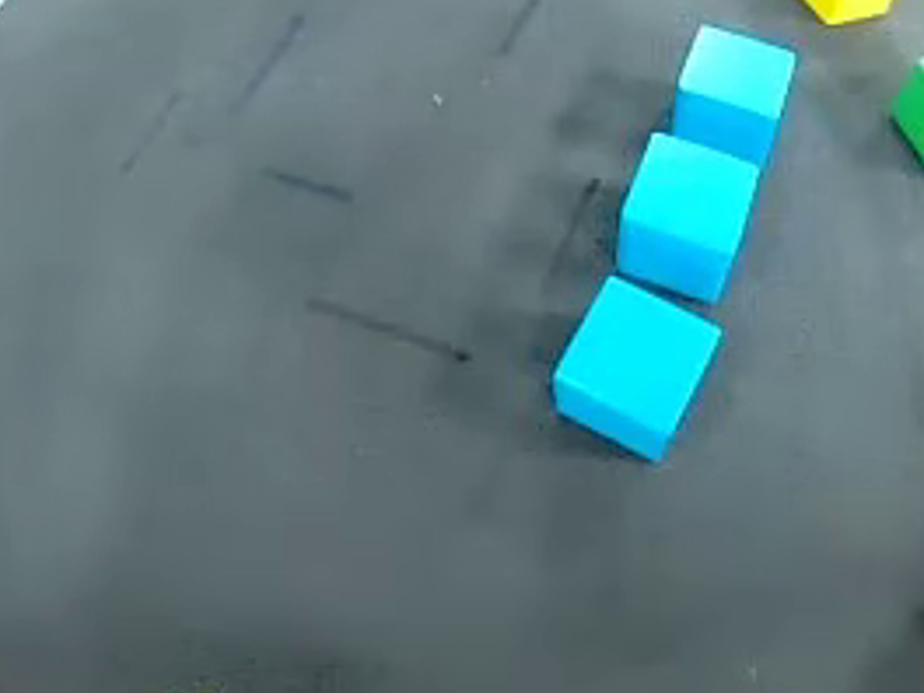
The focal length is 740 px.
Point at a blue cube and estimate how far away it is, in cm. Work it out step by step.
Position in the image: (628, 379)
Edge pixels: (576, 337), (691, 395)
Apparent size = √((691 − 576)² + (395 − 337)²) = 129 px
Actual size ≈ 3.0 cm
Distance from the camera = focal length × actual size ÷ apparent size = 740 × 3.0 ÷ 129 = 17.2 cm
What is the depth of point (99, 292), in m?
0.224
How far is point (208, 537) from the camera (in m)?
0.199
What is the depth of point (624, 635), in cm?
18.0
